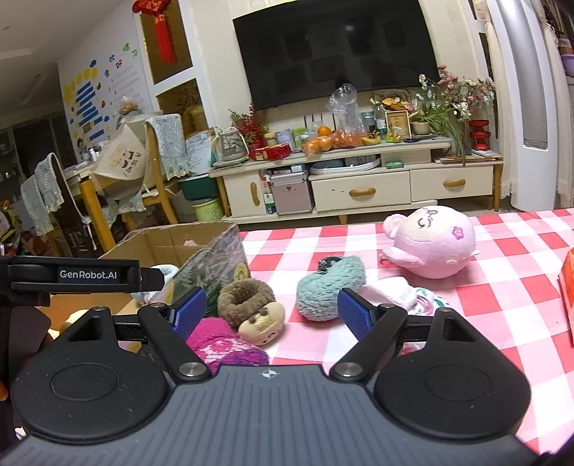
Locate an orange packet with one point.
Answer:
[568, 287]

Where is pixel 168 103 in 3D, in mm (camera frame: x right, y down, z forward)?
(-794, -919, 1729)

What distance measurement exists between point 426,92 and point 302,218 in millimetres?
1035

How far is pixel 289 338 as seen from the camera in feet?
0.904

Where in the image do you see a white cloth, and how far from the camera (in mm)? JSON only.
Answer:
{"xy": [404, 293], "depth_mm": 213}

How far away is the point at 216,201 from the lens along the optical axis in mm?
1696

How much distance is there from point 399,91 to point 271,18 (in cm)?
88.2

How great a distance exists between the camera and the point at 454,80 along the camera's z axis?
43.57 inches

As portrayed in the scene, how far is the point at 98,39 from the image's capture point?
158.0 cm

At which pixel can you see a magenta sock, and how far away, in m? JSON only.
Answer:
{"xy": [222, 344], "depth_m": 0.213}

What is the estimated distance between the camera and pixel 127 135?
130.0cm

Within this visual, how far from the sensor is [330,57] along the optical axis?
1.277 m

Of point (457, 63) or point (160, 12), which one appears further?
point (160, 12)

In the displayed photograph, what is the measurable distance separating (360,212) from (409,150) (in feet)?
1.383

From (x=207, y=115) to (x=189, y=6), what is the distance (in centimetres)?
87.8

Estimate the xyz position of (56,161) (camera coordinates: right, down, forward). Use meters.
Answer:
(-1.276, -0.377, 1.130)

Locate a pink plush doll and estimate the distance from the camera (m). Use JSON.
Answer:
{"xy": [431, 243], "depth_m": 0.261}

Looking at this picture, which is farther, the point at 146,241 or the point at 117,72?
the point at 117,72

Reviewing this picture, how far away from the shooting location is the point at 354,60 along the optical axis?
124.2 centimetres

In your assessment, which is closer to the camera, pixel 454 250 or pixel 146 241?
pixel 454 250

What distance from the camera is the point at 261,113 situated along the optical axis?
1.584 m
